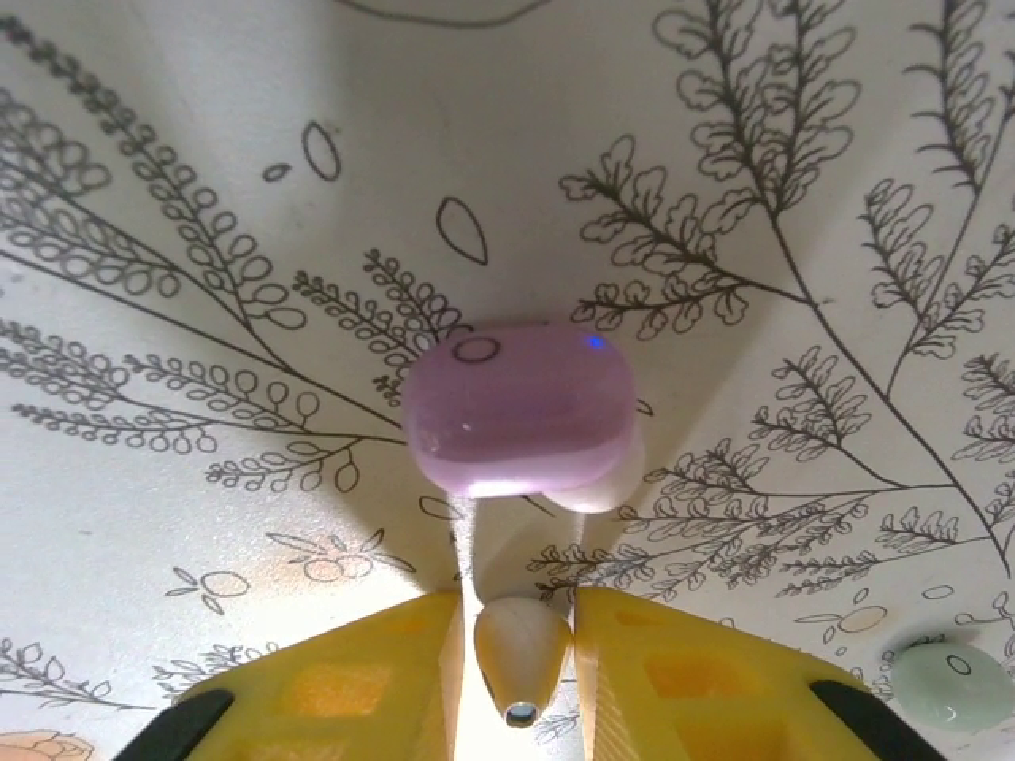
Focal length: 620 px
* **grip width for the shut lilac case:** 2.1 centimeters.
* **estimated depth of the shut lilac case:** 5.3 centimeters.
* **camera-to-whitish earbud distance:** 8.3 centimeters.
